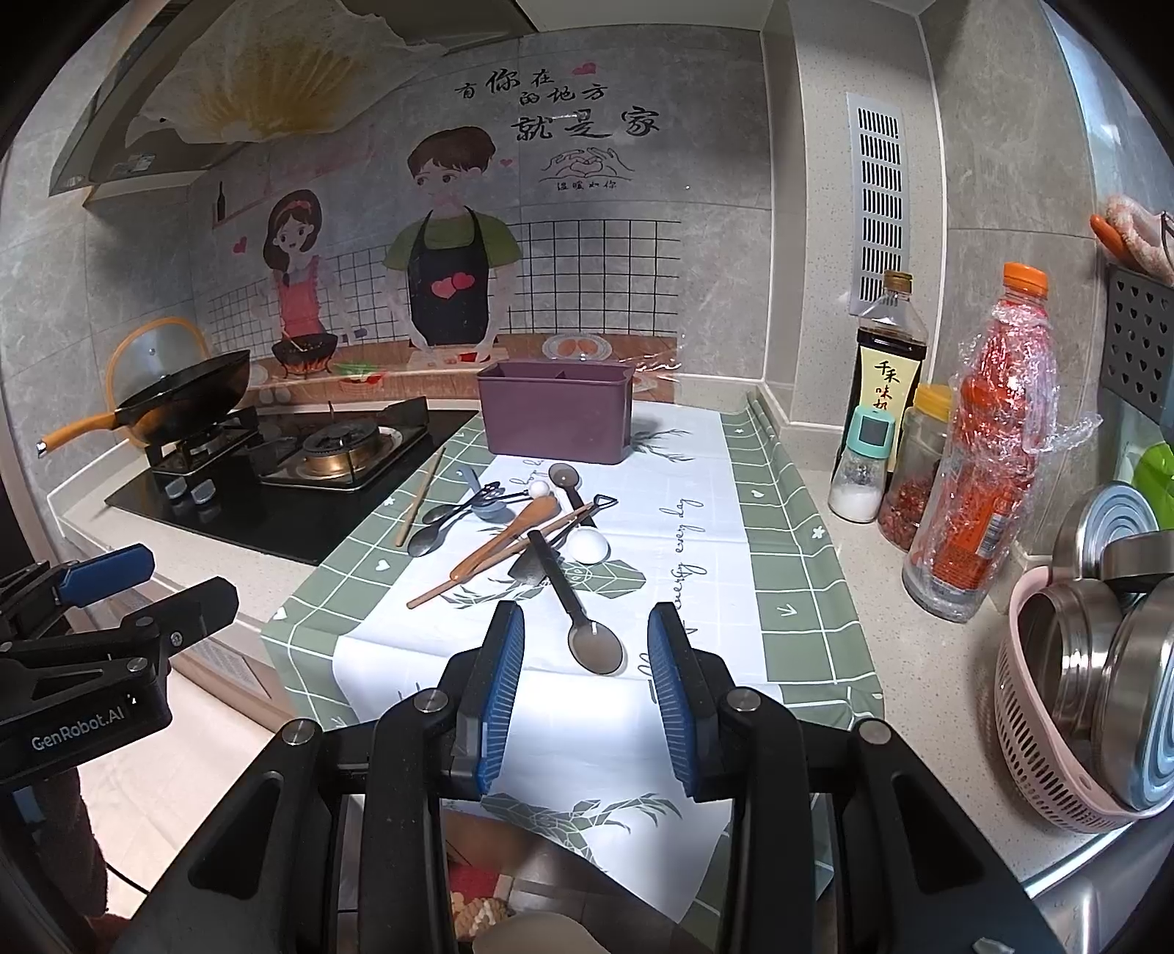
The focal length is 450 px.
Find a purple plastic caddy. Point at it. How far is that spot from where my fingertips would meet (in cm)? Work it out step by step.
Where the fingertips would meet: pixel (588, 623), depth ≈ 12.9 cm
Purple plastic caddy: pixel (555, 421), depth ≈ 53.9 cm
Forward = object depth − fingertip depth = 53.9 − 12.9 = 41.0 cm
Right of the fingertips ≈ -3.7 cm
Down from the fingertips ≈ -13.0 cm
Total distance = √(forward² + right² + down²) = √(41.0² + (-3.7)² + (-13.0)²) = 43.2 cm
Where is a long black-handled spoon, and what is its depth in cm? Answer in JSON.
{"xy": [575, 602], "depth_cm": 33.2}
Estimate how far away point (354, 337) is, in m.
0.794
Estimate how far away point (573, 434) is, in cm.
54.3
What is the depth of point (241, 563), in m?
0.379
